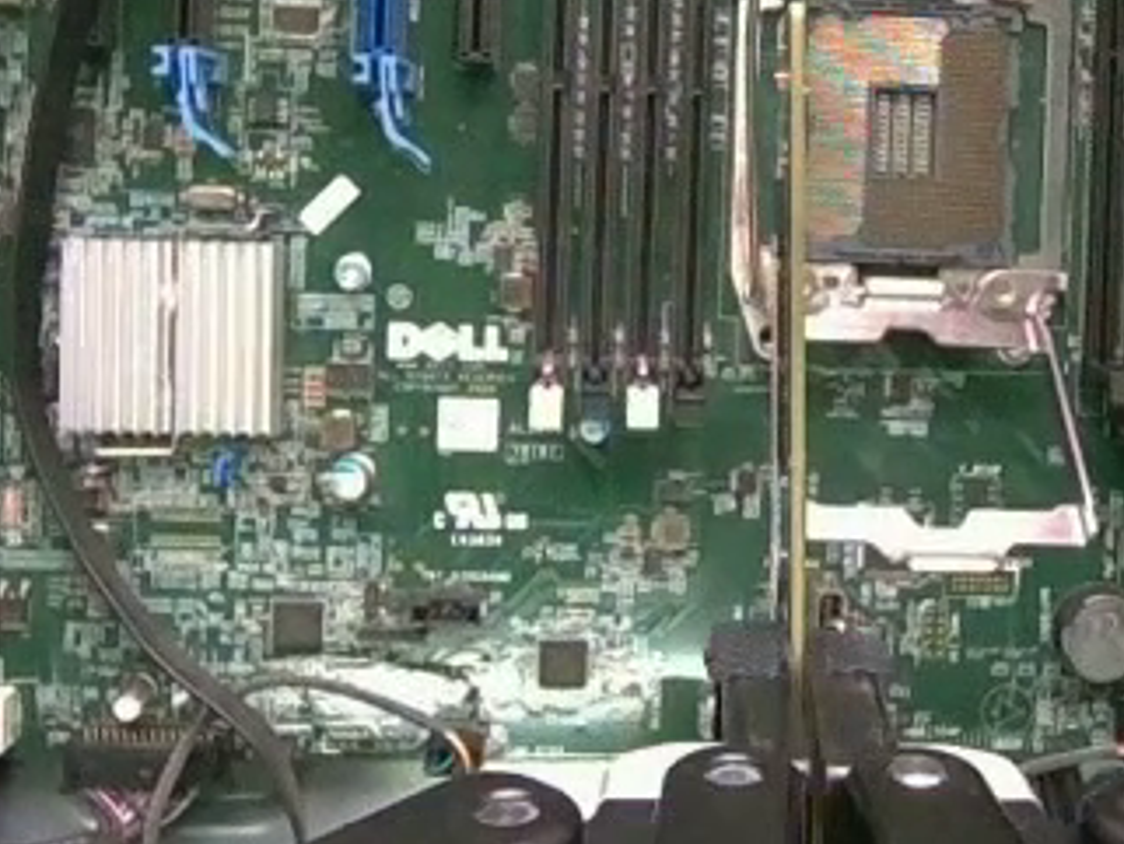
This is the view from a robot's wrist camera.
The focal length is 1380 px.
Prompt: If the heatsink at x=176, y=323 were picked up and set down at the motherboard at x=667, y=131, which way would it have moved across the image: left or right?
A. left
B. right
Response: B

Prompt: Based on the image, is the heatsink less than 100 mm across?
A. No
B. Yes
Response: B

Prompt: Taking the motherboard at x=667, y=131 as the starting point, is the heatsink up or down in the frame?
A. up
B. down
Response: B

